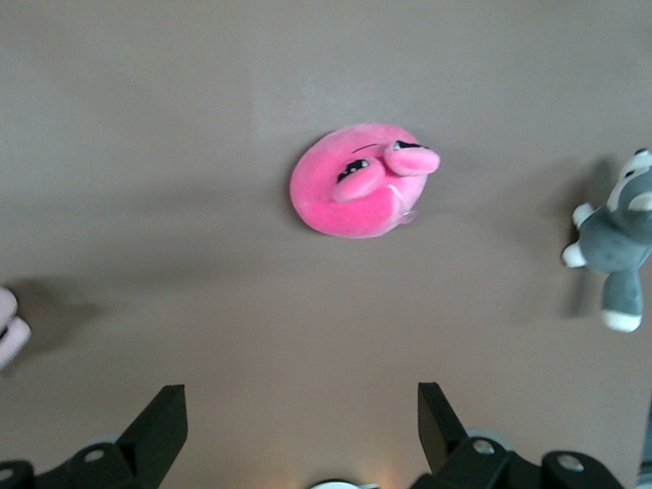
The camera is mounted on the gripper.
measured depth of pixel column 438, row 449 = 12 cm
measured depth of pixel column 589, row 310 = 74 cm
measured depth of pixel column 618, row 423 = 82 cm
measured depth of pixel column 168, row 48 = 54 cm
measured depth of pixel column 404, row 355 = 71 cm
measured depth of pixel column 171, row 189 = 58 cm
